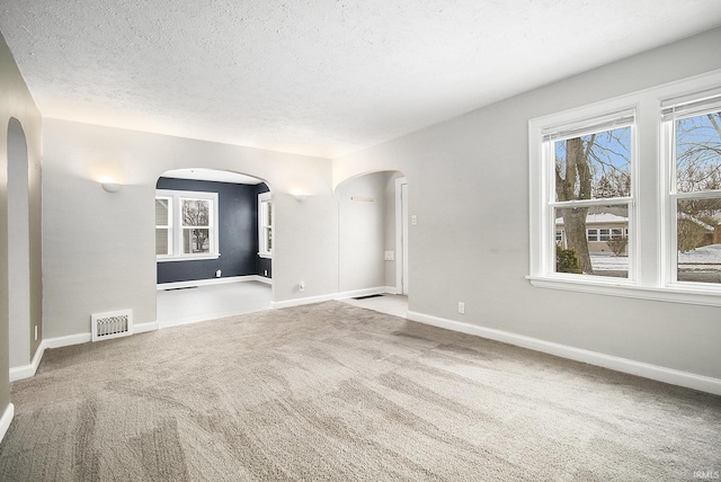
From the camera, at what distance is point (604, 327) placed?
3.09m

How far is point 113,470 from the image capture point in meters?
1.83

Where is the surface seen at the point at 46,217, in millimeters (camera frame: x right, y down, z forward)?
(-3553, -262, 3941)

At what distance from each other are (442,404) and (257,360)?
184 cm

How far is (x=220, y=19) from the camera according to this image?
2.30 meters

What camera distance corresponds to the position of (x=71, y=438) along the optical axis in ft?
6.95

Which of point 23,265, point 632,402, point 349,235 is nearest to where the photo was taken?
point 632,402

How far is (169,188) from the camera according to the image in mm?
8227

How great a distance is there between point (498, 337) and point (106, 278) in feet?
15.5

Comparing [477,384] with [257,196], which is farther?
[257,196]

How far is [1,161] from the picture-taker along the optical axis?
7.39 ft

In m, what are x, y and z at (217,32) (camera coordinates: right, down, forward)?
(-1.00, -1.46, 2.43)

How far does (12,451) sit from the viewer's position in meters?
1.99

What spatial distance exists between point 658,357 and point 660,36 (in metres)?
2.47

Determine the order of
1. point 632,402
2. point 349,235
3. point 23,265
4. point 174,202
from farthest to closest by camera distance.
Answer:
point 174,202 → point 349,235 → point 23,265 → point 632,402

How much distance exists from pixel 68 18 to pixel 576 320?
15.1 feet

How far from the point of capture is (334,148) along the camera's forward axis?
5.65 metres

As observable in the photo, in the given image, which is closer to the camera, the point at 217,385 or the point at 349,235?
the point at 217,385

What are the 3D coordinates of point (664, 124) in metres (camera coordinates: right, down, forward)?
(2.42, -0.93, 2.78)

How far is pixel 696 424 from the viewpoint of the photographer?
218 cm

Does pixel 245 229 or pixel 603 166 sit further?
pixel 245 229

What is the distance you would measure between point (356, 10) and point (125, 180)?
3.76 meters

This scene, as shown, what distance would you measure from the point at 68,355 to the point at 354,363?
3036 millimetres
